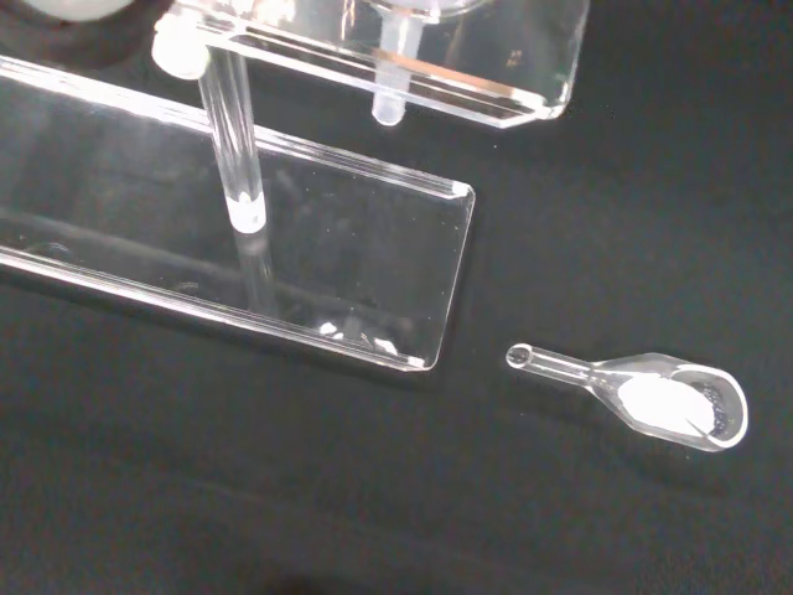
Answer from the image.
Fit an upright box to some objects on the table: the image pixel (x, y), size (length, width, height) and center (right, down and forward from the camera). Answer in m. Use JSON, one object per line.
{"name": "clear plastic scoop", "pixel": [679, 401], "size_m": [0.103, 0.032, 0.020], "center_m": [0.101, 0.040, 0.331]}

